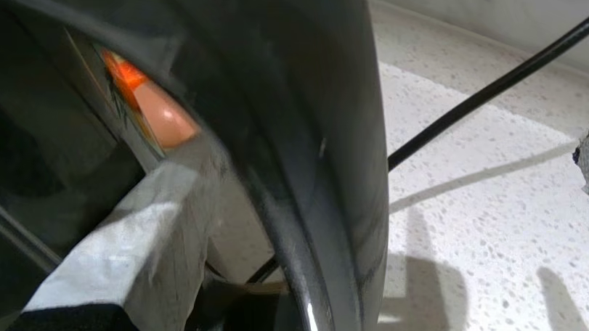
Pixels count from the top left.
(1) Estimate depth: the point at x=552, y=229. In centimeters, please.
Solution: 30cm or so.
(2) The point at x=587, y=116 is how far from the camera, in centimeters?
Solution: Maybe 33cm.
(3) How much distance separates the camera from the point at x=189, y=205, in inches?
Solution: Close to 4in.
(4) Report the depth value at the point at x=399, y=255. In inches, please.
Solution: I'd say 12in.
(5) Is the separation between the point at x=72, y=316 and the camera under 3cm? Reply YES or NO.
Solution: NO
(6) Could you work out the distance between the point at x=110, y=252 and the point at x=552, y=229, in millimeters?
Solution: roughly 303mm
